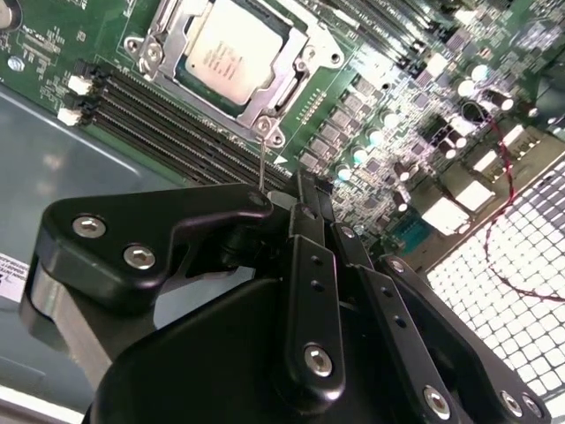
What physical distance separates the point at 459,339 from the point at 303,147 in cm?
14.4

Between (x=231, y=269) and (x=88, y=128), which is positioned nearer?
(x=231, y=269)

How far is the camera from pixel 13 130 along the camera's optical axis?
0.201m

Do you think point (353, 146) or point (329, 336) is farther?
point (353, 146)

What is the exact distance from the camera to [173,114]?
204 mm

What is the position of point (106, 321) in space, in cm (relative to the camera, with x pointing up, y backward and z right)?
(-2.1, -6.7, -3.4)

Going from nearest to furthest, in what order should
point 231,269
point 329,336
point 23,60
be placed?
point 329,336 → point 231,269 → point 23,60

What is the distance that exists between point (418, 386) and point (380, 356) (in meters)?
0.011

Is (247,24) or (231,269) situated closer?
(231,269)

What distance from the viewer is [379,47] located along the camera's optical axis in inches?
7.11

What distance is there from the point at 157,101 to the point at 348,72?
109 millimetres

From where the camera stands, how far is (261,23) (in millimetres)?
173

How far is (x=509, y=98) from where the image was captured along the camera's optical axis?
183 mm

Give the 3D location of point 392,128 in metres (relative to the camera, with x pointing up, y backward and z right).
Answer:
(0.047, -0.202, 0.064)

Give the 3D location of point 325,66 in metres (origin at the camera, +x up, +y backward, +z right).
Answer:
(0.078, -0.189, 0.024)

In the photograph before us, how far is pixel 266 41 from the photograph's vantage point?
6.96 inches

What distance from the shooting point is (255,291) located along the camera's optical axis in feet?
0.275

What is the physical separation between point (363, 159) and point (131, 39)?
0.144m

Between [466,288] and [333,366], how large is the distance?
0.147 metres

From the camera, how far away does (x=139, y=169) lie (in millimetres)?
220

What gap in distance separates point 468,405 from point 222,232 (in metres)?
0.076

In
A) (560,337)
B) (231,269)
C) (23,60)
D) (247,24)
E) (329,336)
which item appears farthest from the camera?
(23,60)

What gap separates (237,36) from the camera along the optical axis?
6.94 inches
